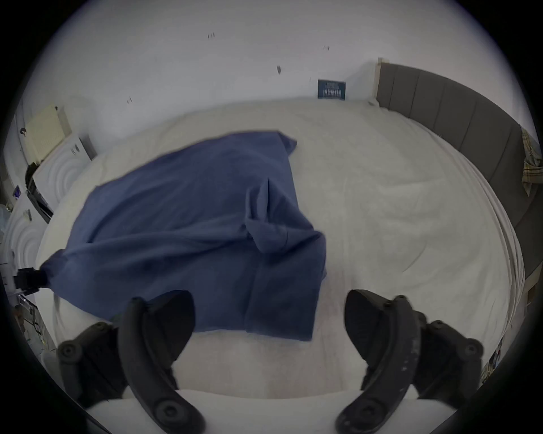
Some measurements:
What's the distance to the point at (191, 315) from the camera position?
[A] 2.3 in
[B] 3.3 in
[B] 3.3 in

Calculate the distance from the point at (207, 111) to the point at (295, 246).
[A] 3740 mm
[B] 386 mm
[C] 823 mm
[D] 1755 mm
[C] 823 mm

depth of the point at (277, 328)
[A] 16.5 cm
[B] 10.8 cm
[B] 10.8 cm

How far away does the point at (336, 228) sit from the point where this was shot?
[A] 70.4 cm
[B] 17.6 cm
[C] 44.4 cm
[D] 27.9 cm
[B] 17.6 cm

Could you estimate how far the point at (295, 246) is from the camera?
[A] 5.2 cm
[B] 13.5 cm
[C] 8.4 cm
[B] 13.5 cm

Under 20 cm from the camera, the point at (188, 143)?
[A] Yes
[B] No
[B] No

